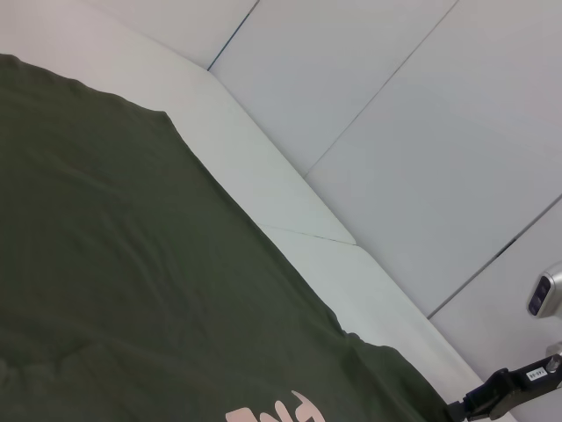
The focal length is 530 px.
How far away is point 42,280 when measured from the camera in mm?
375

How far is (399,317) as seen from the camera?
0.861 m

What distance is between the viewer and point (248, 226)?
0.709 meters

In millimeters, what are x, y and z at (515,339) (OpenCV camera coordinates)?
(400, 209, 901)

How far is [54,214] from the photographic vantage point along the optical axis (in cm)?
44.3

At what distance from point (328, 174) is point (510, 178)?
1.170 feet

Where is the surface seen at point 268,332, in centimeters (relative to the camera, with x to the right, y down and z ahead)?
(-0.7, 11.7, 52.9)

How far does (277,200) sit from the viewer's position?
89.9 cm

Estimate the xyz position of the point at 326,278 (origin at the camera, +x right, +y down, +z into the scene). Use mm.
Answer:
(74, 92, 768)

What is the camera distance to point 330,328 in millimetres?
628

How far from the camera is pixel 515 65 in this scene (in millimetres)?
964

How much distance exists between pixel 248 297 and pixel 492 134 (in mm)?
631

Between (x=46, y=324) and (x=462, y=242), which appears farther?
(x=462, y=242)

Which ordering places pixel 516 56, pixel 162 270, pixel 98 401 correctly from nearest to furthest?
pixel 98 401 → pixel 162 270 → pixel 516 56

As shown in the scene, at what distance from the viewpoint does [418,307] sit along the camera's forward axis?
38.94 inches

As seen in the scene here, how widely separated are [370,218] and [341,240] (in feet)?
0.395

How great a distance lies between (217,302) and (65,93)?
329 millimetres

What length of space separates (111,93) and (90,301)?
1.403 feet

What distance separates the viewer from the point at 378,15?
3.697 feet

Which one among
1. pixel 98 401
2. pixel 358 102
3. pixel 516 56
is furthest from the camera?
pixel 358 102

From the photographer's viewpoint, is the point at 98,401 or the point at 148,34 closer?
the point at 98,401

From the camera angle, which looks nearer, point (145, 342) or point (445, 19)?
point (145, 342)

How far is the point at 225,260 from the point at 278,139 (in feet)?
2.214
